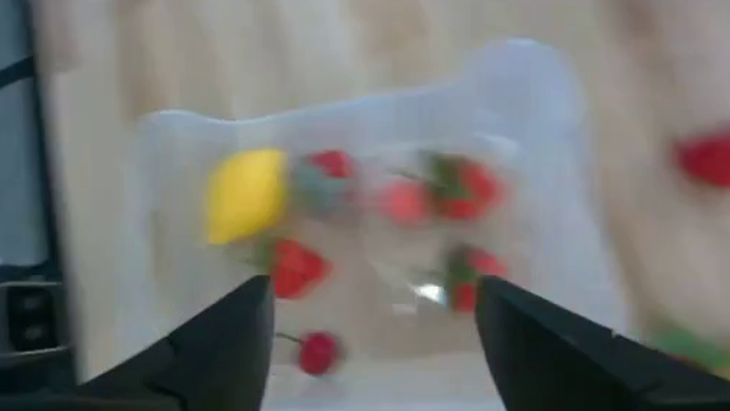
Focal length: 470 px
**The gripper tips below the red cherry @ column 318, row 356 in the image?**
No.

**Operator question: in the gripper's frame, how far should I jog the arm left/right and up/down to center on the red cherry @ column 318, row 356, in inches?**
Move 1 in to the left and 4 in down.

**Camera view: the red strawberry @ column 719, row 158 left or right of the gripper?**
Looks like right.

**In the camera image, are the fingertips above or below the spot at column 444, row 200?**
In the camera image, the fingertips are below the spot at column 444, row 200.

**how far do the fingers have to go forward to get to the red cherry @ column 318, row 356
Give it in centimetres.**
12 cm ahead.

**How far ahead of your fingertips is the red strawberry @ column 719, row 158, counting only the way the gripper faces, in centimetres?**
11 cm along the approach axis.

